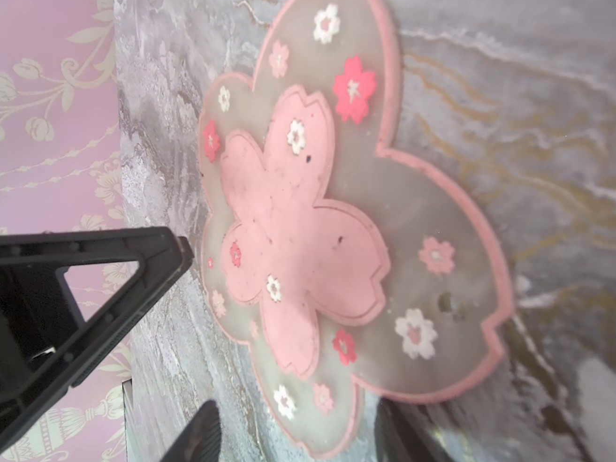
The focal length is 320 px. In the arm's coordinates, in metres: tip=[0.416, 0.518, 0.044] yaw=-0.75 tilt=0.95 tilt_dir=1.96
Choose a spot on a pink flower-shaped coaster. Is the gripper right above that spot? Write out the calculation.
Pink flower-shaped coaster: at (356, 280)
Going straight down, the gripper lands at: (343, 388)
Offset right in the image: about 0.006 m
Offset up in the image: about 0.037 m
Image right, in the arm's axes = (cos(yaw), sin(yaw)) = (cos(-0.75), sin(-0.75)) = (0.732, -0.682)
Image up, in the arm's axes = (-sin(yaw), cos(yaw)) = (0.682, 0.732)
Move = offset right * image right + offset up * image up = 0.006 * (0.732, -0.682) + 0.037 * (0.682, 0.732) = (0.030, 0.023) m
Target = tip + move = (0.416, 0.518) + (0.030, 0.023) = (0.446, 0.541) m
Distance to move = sqrt(0.030^2 + 0.023^2) = 0.038 m
Lined up (within 0.02 m)? 0.038 >= 0.02, so no
